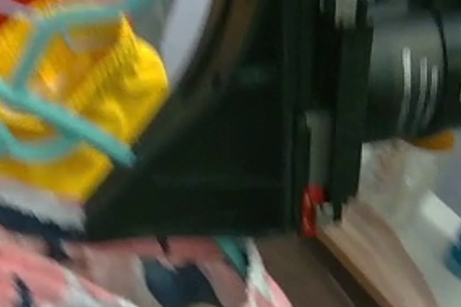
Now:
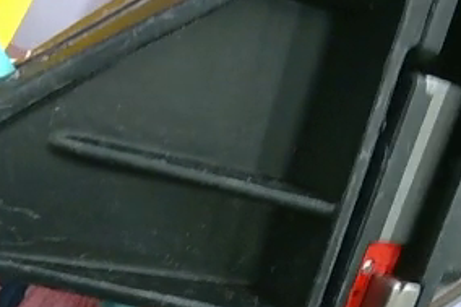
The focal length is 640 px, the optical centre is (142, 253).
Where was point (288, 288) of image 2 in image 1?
moved
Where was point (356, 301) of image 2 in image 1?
moved
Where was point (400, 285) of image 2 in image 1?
moved
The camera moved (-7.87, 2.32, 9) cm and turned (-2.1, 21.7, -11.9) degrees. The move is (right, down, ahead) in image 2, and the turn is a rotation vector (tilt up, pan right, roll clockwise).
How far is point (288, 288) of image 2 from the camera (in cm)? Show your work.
In image 1: it moved, so can't triangulate
Depth ≈ 11.4 cm
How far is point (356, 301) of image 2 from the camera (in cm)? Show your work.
In image 1: it moved, so can't triangulate
Depth ≈ 11.4 cm
